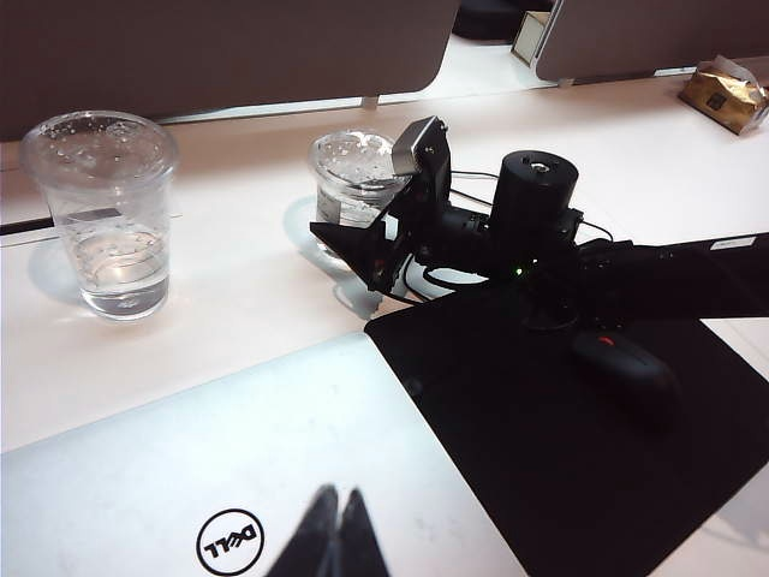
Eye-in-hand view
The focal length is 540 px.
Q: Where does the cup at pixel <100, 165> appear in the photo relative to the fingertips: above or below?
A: above
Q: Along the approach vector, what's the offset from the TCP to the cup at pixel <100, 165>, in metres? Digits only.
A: 0.29
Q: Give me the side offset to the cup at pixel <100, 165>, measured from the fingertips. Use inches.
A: 7 to the left
